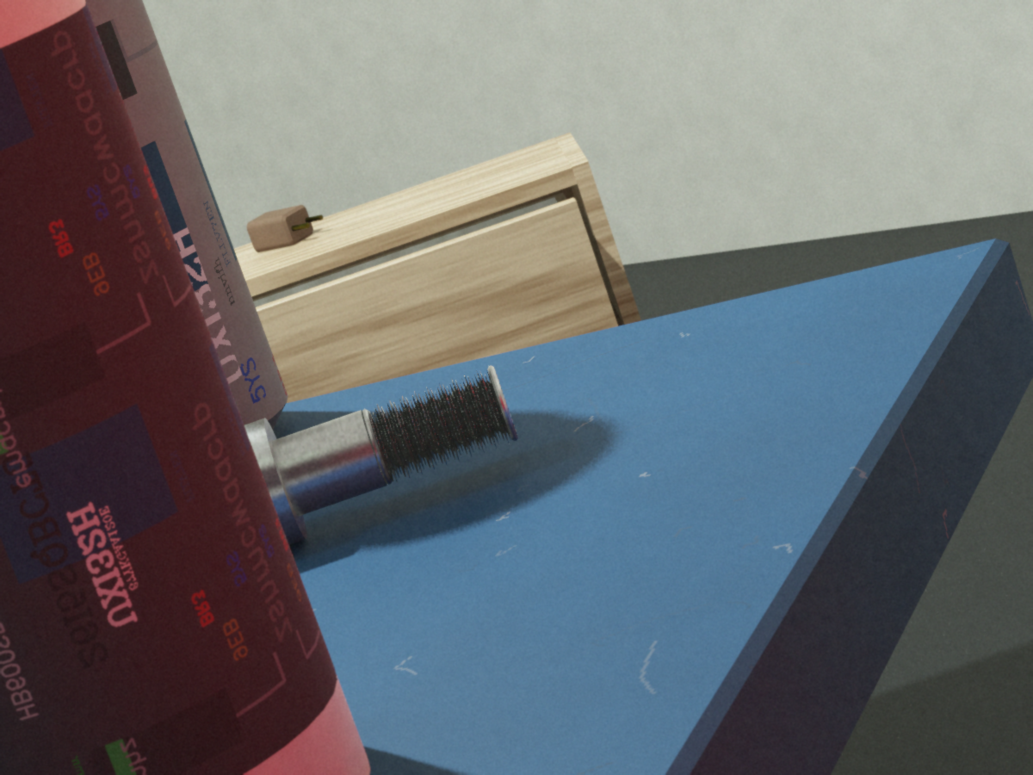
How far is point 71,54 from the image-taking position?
1.289ft

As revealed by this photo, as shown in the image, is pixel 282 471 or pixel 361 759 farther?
pixel 282 471

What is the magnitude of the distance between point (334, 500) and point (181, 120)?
0.117 meters

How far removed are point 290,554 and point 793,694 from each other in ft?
0.261

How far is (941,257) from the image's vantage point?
608 millimetres

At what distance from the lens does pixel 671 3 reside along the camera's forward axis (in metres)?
4.755

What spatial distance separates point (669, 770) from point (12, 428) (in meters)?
0.100

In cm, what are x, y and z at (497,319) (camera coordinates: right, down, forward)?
(-1.4, -5.2, 218.6)

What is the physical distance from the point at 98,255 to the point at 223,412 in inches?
1.29

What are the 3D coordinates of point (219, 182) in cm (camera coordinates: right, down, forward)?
(-57.7, -39.8, 564.1)

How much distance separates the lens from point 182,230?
62.7 cm

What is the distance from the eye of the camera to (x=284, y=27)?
535.4 centimetres

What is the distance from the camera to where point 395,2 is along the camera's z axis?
514.9 cm

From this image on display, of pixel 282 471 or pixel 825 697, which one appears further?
pixel 282 471

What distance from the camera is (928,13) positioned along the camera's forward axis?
4.447m

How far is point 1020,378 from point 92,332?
26.1 centimetres

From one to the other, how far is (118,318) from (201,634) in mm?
45

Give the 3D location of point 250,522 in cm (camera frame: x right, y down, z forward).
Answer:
(-3.8, 1.9, 41.0)

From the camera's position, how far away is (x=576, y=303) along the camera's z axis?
86.13 inches

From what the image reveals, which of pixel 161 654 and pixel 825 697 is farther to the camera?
pixel 825 697

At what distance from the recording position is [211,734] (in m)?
0.401

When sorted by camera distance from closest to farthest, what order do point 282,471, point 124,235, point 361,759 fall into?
point 124,235 → point 361,759 → point 282,471

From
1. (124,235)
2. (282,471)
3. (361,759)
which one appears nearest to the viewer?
(124,235)
